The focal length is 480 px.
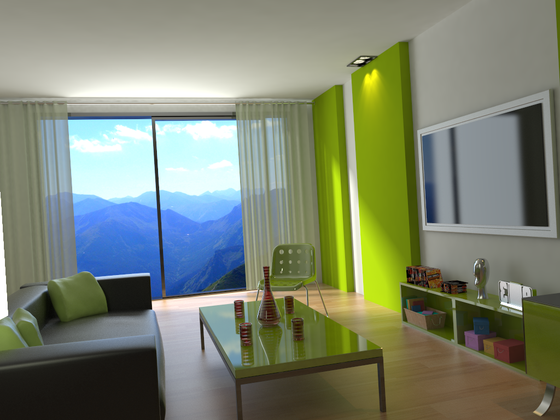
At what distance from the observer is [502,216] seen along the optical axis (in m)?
3.50

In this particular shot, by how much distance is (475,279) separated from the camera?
3.58 m

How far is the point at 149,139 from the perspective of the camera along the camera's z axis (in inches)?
488

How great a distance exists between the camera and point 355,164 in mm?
5942

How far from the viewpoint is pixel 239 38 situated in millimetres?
4259

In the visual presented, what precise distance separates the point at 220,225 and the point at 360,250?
7.25 meters

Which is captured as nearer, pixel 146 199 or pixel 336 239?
pixel 336 239

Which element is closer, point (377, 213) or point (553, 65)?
point (553, 65)

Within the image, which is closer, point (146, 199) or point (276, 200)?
point (276, 200)

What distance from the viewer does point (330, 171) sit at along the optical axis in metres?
6.48

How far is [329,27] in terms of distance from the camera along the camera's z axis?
412 centimetres

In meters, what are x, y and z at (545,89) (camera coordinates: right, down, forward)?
(1.70, -0.77, 3.10)

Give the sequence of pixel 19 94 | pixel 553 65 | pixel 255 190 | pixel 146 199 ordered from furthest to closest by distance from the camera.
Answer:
1. pixel 146 199
2. pixel 255 190
3. pixel 19 94
4. pixel 553 65

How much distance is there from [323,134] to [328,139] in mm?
192

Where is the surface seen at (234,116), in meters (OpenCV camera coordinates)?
(-0.63, -1.29, 6.73)

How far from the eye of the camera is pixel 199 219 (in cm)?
1268

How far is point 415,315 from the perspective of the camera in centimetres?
426

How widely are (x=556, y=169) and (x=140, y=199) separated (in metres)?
10.6

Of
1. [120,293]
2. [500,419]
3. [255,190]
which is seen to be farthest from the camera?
[255,190]

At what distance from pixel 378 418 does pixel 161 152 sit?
10848mm

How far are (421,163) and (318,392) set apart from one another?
2.42 metres

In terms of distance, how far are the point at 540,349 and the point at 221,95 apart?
16.2 ft

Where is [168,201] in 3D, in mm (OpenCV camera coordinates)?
(-2870, -219, 12509)
